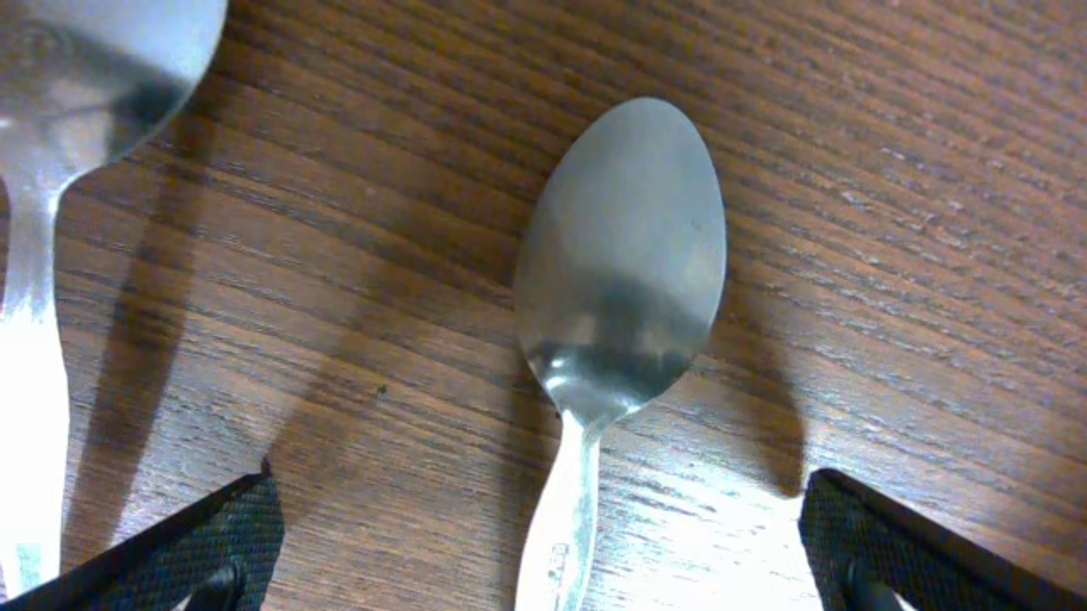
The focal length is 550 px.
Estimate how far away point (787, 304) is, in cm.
8.9
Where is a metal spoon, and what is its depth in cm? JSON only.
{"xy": [620, 263], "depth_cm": 7.5}
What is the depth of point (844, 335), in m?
0.091
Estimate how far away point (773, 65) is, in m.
0.078
